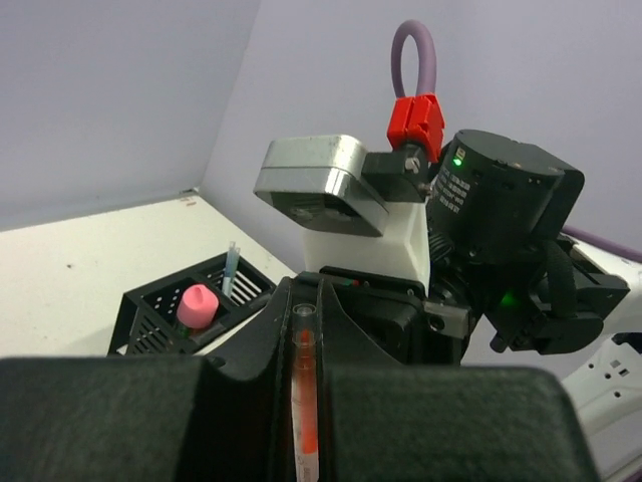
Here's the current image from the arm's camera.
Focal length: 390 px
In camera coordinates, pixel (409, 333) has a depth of 5.5 inches.
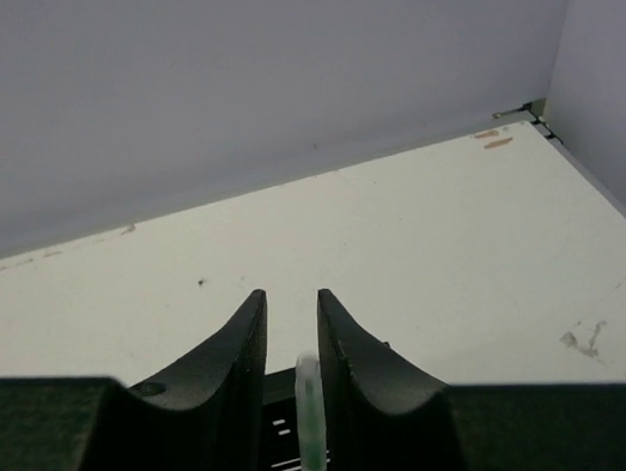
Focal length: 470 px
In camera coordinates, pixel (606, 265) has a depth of 14.7 inches.
